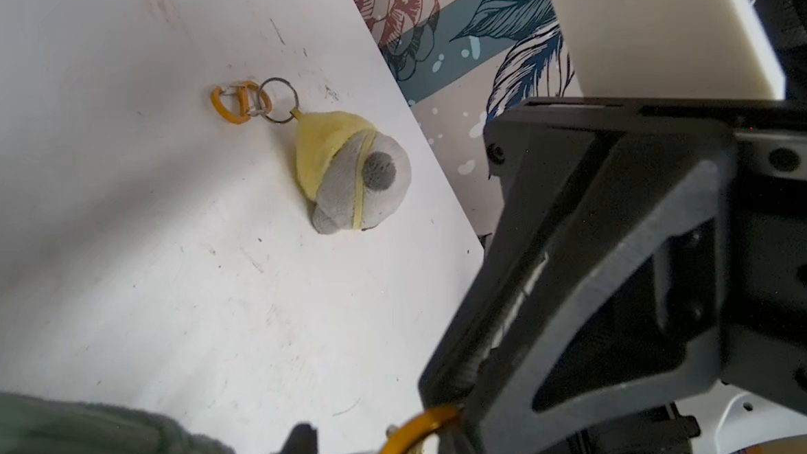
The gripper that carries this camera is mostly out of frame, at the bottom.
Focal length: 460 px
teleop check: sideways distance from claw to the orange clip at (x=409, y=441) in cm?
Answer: right 0.6 centimetres
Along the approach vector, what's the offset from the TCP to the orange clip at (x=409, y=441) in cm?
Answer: ~0.7 centimetres
